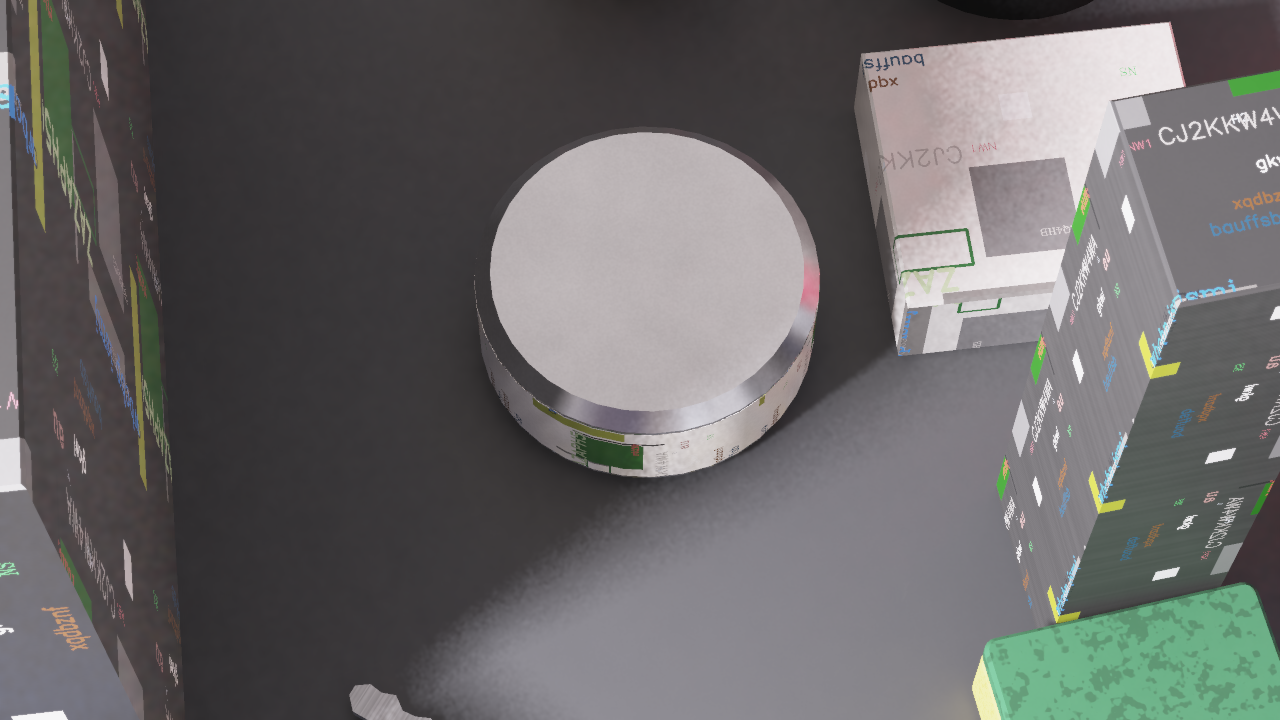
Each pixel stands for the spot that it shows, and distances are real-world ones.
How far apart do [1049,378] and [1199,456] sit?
0.049 metres

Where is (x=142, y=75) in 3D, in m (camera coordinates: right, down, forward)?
(-0.130, -0.074, 0.743)

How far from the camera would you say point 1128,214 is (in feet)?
1.774

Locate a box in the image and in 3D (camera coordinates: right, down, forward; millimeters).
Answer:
(989, 170), at (88, -48, 716)

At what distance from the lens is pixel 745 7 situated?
770mm

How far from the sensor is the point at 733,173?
70.8cm

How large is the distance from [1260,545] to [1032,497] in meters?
0.071

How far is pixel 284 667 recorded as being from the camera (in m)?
0.688

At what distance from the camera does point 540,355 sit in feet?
2.251

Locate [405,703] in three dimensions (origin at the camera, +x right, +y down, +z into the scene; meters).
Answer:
(-0.056, 0.083, 0.685)

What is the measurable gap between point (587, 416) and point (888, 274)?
0.095 m

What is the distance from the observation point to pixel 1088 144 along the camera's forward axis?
0.719m

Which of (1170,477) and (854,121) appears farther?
(854,121)

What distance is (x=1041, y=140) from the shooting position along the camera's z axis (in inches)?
28.33

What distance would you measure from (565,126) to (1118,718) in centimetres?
21.9

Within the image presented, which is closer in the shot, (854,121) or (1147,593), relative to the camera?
(1147,593)

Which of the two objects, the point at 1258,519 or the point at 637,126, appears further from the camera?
the point at 637,126

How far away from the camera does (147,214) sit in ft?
2.360
